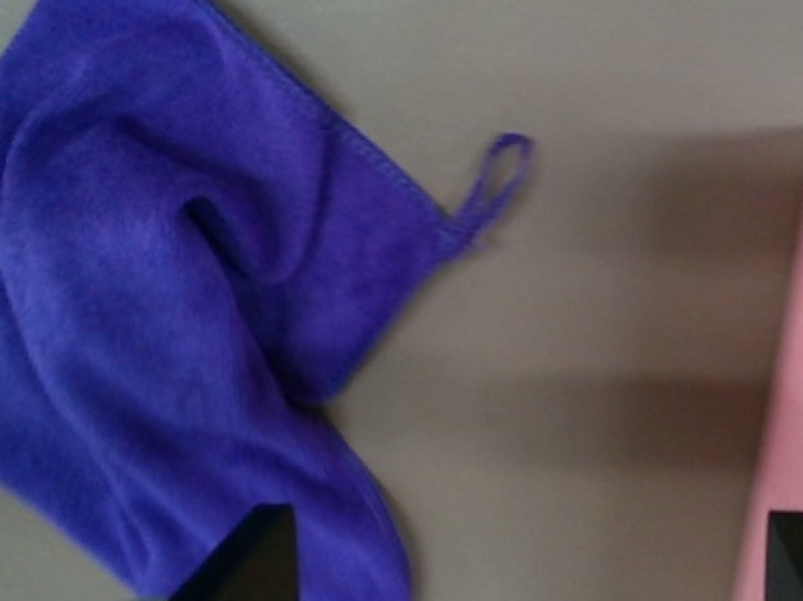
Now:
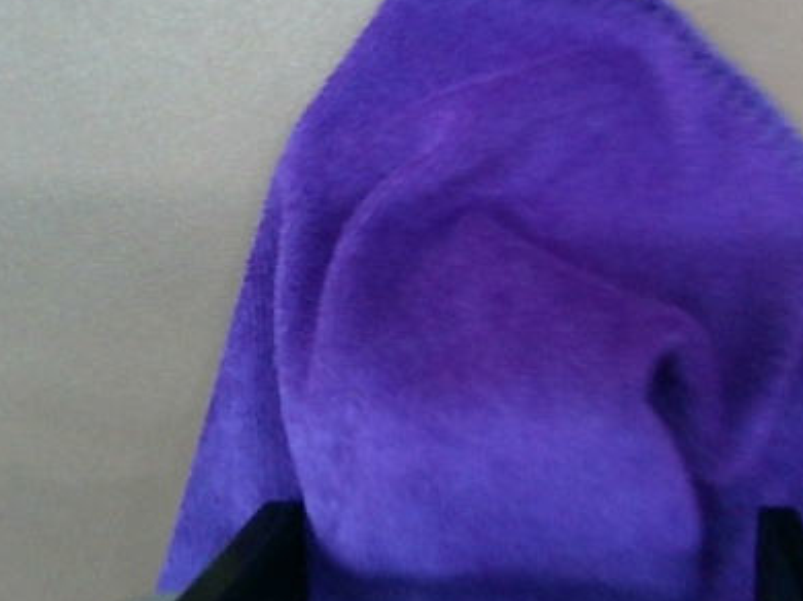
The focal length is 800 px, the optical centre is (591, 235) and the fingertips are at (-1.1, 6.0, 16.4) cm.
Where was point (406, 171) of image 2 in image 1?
[56, 96]
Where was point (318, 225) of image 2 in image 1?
[5, 128]
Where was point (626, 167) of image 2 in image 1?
[208, 95]
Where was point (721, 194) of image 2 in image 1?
[257, 112]
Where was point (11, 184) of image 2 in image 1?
out of view
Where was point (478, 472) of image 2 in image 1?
[91, 265]
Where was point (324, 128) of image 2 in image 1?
[10, 69]
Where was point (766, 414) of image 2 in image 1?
[298, 243]
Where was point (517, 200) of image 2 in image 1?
[141, 115]
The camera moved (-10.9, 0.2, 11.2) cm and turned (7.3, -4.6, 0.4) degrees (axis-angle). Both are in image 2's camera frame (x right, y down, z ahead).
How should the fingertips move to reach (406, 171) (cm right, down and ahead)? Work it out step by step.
Match in image 1: (56, 96)
Lens distortion: small
Corrected for the turn = (56, 96) rotated by (-7.3, 4.6, -0.4) degrees = (150, 207)
Parallax in x = 150 - 406 = -256 px
Pixels from centre = 150 - 591 = -441 px
Depth = (focal length × move right - pixels from centre × move ahead) / parallax = (800 × (-10.9) - (-441) × 11.2) / (-256) = (-8720 - (-4939.2)) / (-256) = -3780.8 / (-256) = 14.8 cm
Right of the camera = (x - centre x) × depth / focal length = (406 - 591) × 14.8 / 800 = -3.4 cm
Down from the camera = (y - centre y) × depth / focal length = (171 - 235) × 14.8 / 800 = -1.2 cm
From the fingertips = (right, down, depth) - fingertips = (-3.4, -1.2, 14.8) - (-1.1, 6.0, 16.4) = (-2.3, -7.2, -1.6) cm
Between the fingers? no
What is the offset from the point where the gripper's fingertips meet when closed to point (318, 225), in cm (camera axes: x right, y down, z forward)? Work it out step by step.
Match in image 1: (5, 128)
Lens distortion: small
Corrected for the turn = (5, 128) rotated by (-7.3, 4.6, -0.4) degrees = (102, 237)
Parallax in x = 102 - 318 = -216 px
Pixels from centre = 102 - 591 = -489 px
Depth = (focal length × move right - pixels from centre × move ahead) / parallax = (800 × (-10.9) - (-489) × 11.2) / (-216) = (-8720 - (-5476.8)) / (-216) = -3243.2 / (-216) = 15.0 cm
Right of the camera = (x - centre x) × depth / focal length = (318 - 591) × 15.0 / 800 = -5.1 cm
Down from the camera = (y - centre y) × depth / focal length = (225 - 235) × 15.0 / 800 = -0.2 cm
From the fingertips = (right, down, depth) - fingertips = (-5.1, -0.2, 15.0) - (-1.1, 6.0, 16.4) = (-4.0, -6.2, -1.4) cm
Between the fingers? no
